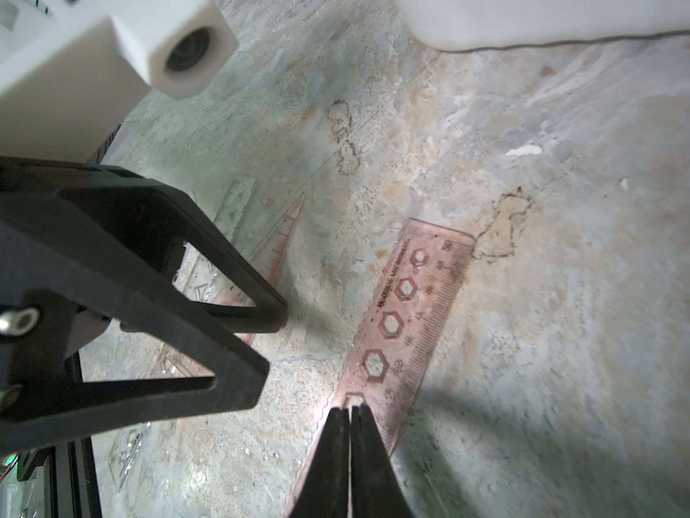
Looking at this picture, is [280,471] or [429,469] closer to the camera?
[429,469]

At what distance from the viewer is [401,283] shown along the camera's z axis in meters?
0.116

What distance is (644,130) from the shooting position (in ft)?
0.285

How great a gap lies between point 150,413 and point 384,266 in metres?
0.093

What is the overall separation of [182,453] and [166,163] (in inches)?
10.19

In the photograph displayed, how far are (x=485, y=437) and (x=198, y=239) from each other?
13.0 cm

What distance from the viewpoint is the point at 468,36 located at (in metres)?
0.120

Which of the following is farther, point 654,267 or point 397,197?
point 397,197

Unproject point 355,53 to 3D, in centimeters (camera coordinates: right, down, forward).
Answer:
(0.6, -11.4, 17.1)

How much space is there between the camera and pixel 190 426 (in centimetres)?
16.4

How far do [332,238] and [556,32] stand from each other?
11.2 centimetres

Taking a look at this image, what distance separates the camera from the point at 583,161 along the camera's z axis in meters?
0.093

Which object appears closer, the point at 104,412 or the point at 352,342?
the point at 104,412

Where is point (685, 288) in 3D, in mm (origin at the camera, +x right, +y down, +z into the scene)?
(87, 7, 74)

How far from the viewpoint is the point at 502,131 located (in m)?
0.110

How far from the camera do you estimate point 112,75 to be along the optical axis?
9.5 cm

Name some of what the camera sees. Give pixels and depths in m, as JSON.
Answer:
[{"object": "pinkish straight ruler", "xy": [410, 309], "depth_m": 0.111}]

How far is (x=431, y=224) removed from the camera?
11.5 centimetres
